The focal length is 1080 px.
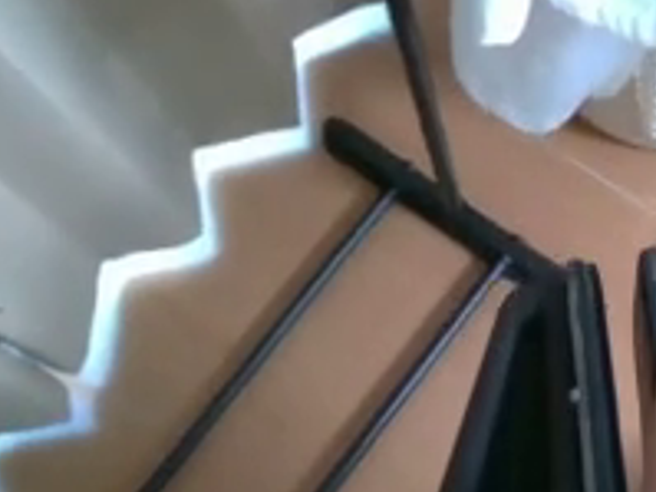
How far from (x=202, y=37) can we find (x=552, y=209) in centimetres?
45.0

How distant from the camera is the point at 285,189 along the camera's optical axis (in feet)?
4.52

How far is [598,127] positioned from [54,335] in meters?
0.66

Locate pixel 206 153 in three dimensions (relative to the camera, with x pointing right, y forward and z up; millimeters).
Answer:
(-136, 1337, 109)

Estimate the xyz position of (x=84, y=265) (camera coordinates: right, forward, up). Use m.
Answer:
(-0.261, 1.259, -0.024)

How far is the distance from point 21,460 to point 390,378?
1.453ft

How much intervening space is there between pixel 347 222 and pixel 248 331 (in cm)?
17.8

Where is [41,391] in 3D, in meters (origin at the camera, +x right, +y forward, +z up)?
(-0.303, 1.228, -0.159)

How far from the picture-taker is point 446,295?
50.46 inches

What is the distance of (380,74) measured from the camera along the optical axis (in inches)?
55.69

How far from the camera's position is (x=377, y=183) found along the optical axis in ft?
4.41

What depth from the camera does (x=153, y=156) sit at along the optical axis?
4.021 feet

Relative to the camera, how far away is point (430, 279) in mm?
1295

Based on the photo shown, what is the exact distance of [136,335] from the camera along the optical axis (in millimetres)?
1353

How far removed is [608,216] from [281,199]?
40.5 cm

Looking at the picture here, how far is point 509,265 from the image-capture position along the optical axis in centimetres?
126.4

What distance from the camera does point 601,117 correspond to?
1.25 meters

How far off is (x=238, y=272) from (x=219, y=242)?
0.05 metres
